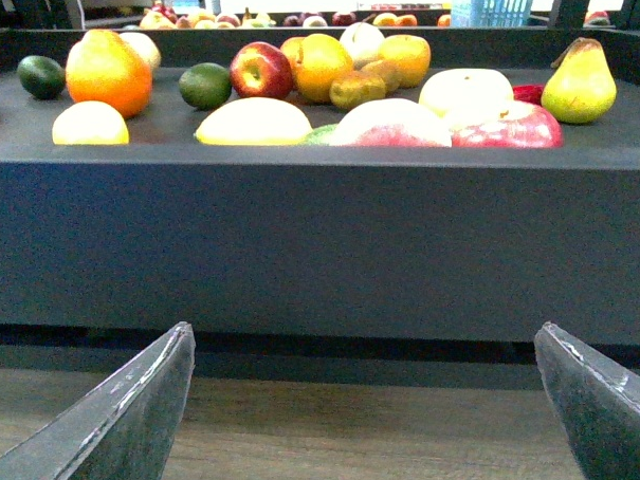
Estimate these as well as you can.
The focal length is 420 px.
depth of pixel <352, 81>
approximately 20.5 in
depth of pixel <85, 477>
approximately 2.4 in
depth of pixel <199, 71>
approximately 21.1 in
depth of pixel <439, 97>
approximately 17.2 in
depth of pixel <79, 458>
approximately 2.4 in
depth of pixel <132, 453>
approximately 2.9 in
